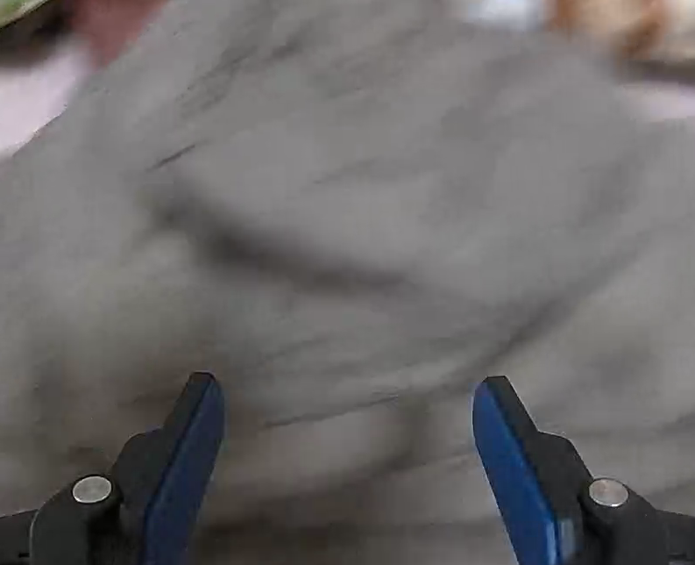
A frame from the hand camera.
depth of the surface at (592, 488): 2.9 inches
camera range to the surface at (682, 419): 7.2 inches
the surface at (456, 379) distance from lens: 7.2 inches
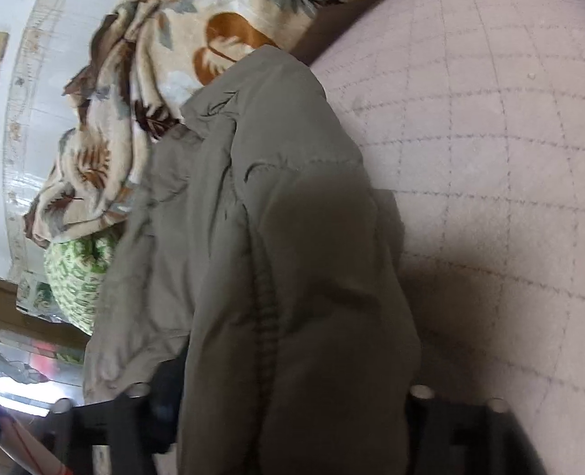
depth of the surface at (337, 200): 4.0 inches
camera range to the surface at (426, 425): 2.2 inches
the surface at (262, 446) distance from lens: 2.3 inches
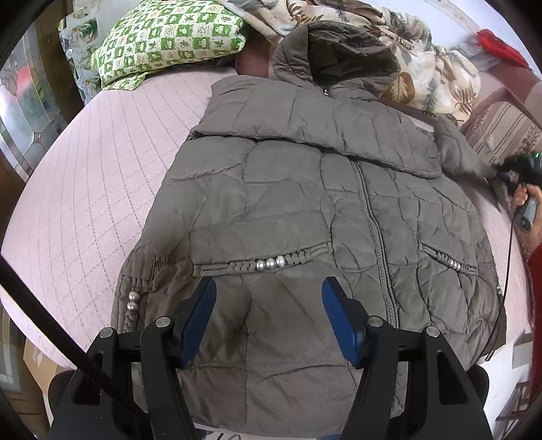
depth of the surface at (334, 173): 10.3 inches
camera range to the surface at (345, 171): 10.5 inches
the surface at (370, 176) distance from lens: 10.6 inches
